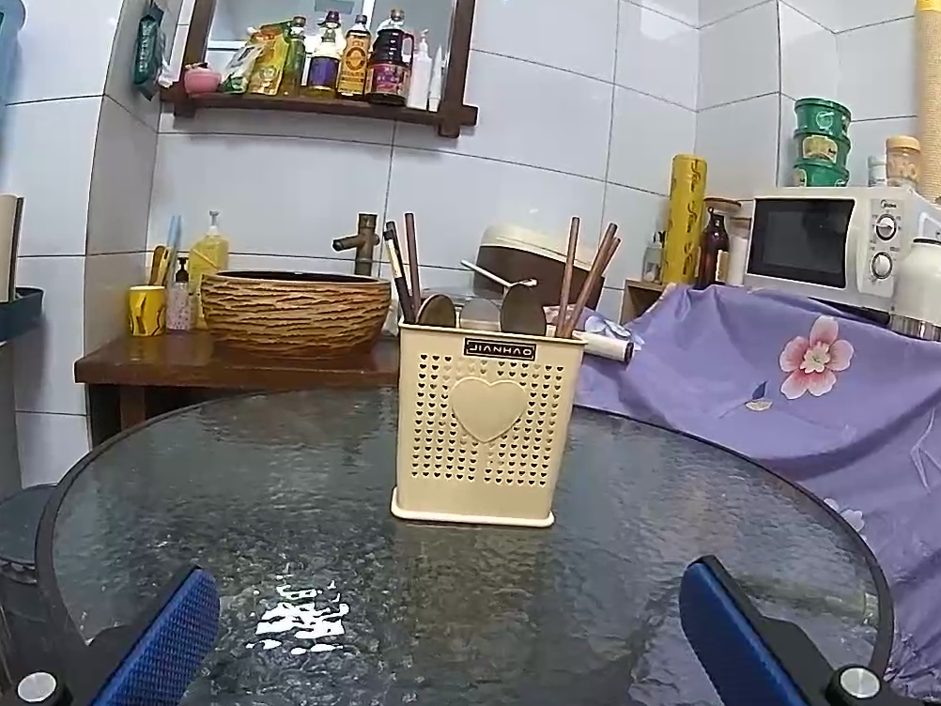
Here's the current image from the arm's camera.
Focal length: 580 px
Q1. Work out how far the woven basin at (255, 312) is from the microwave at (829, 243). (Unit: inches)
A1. roughly 44.4 inches

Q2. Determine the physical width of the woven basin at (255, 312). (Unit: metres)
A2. Approximately 0.145 metres.

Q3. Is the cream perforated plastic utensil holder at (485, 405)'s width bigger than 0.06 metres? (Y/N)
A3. Y.

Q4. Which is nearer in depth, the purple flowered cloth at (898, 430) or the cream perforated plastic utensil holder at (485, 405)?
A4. The cream perforated plastic utensil holder is closer.

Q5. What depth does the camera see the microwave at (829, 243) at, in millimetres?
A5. I'd estimate 966 millimetres.

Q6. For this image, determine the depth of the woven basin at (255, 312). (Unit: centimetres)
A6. Roughly 96.4 centimetres from the viewpoint.

